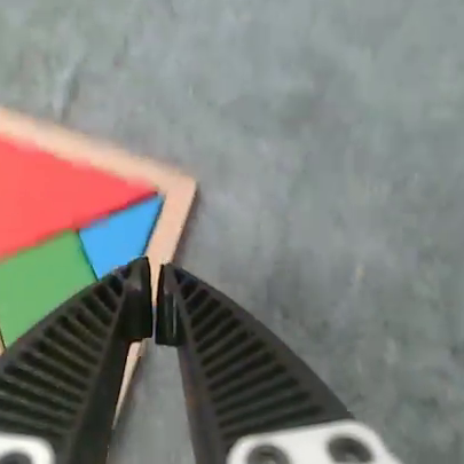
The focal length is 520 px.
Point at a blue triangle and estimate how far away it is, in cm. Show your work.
Position in the image: (119, 237)
Edge pixels: (86, 255), (156, 217)
Span in the image = sqrt((156 - 86)**2 + (255 - 217)**2) = 80 px
True span ~ 2.9 cm
Depth = focal length * true span / span in the image = 520 * 2.9 / 80 = 18.9 cm
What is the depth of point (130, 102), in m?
0.223
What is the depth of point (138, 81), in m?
0.228
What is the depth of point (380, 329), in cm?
19.1
